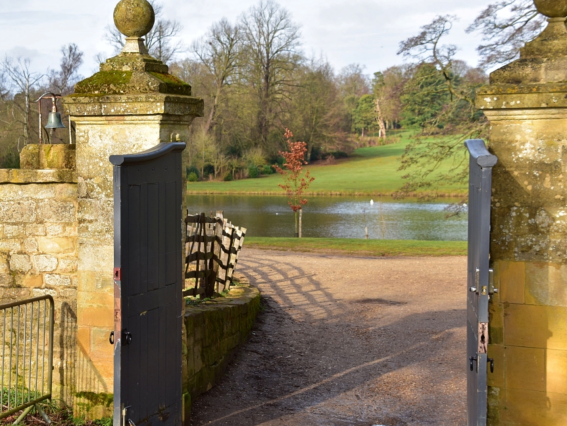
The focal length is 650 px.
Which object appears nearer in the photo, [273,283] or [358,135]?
[273,283]

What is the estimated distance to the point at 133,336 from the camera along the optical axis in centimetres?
467

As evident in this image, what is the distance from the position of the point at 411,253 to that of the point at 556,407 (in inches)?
485

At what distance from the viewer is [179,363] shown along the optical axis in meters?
5.32

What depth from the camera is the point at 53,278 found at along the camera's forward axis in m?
5.65

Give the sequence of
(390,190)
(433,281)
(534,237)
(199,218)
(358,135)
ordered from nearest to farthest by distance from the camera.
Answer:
1. (534,237)
2. (199,218)
3. (433,281)
4. (390,190)
5. (358,135)

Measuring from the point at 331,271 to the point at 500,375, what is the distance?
916cm

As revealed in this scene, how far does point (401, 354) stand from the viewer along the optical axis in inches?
327

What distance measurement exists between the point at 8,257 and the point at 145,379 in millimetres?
1868

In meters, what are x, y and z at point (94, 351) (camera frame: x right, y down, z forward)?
(-1.58, 1.15, 5.44)

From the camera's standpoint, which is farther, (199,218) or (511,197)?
(199,218)

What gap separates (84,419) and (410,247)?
1301 centimetres

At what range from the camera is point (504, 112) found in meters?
4.57

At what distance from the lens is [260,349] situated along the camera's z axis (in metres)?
8.40

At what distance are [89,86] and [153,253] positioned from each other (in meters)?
1.48

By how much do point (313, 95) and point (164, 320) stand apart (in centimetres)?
5163

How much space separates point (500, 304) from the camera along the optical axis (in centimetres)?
468

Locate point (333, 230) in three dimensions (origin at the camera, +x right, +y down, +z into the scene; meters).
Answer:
(2.06, 0.73, 26.75)

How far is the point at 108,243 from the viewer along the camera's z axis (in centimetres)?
531

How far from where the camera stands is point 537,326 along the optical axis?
4607 millimetres

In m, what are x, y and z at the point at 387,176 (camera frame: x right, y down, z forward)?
(8.57, -3.05, 54.19)

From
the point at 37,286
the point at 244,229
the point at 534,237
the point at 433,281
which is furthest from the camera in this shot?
the point at 433,281

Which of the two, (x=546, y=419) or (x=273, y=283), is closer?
(x=546, y=419)
